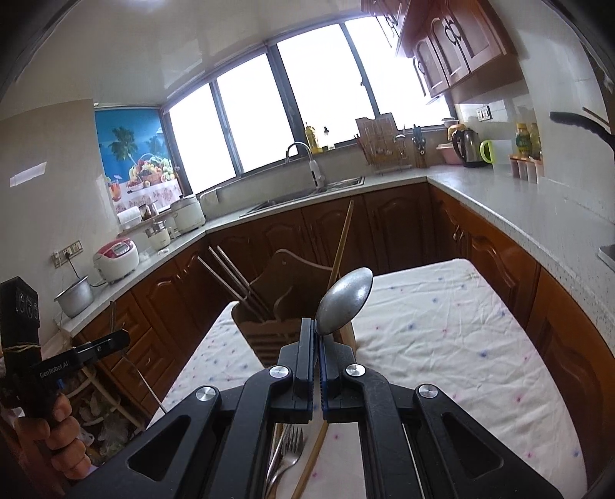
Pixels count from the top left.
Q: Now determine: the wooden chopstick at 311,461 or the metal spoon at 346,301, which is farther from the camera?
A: wooden chopstick
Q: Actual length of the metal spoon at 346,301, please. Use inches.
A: 1.4
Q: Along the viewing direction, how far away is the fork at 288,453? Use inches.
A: 8.6
